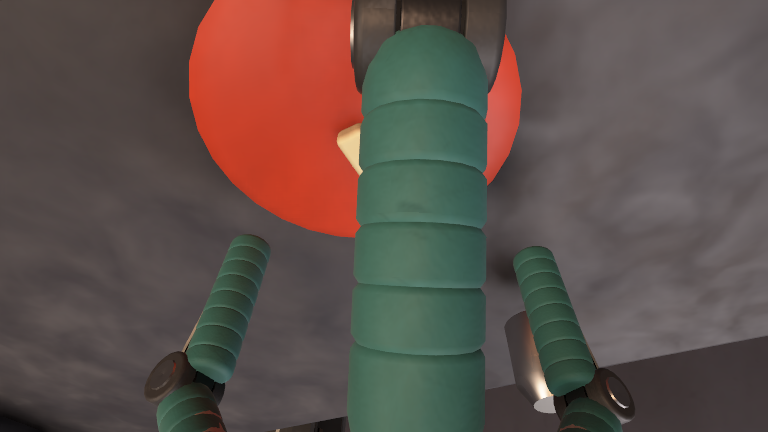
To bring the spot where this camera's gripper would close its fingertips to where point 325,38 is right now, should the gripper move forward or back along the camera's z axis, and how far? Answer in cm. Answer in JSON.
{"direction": "back", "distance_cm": 3.0}

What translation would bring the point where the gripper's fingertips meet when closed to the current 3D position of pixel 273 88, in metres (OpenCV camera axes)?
(-0.032, -0.024, -0.021)

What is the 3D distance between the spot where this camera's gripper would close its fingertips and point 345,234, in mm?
29

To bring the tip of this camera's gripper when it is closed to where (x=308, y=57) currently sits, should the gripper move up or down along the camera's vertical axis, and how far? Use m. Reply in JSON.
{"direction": "up", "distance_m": 0.030}

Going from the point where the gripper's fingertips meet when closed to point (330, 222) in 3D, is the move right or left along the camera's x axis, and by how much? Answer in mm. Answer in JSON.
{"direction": "left", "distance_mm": 22}

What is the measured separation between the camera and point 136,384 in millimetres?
282

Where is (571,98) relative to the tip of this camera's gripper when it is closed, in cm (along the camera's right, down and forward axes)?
(5.5, -2.8, 0.2)

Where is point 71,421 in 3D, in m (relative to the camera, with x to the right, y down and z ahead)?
(-0.243, 0.160, 0.330)

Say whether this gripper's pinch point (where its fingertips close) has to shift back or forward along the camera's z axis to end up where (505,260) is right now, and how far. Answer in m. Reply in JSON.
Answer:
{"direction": "forward", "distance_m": 0.055}

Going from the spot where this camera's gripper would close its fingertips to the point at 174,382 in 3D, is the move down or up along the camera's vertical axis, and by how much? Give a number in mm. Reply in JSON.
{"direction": "down", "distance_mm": 51}

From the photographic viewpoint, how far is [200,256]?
19.0 centimetres

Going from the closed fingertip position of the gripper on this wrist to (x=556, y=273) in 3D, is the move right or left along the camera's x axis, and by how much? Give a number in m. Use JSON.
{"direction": "right", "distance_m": 0.052}

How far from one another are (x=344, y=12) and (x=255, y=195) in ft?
0.213

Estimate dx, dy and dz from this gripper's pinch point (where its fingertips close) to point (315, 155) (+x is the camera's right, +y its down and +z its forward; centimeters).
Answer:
(-2.4, -0.9, -0.7)

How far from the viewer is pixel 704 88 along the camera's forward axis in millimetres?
129

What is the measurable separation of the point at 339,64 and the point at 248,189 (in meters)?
0.053

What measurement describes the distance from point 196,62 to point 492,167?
0.086 m

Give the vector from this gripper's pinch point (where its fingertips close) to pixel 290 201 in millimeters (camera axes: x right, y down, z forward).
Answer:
(-34, 4, 5)

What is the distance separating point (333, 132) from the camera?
0.118 m

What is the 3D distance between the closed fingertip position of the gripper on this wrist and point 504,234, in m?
0.066
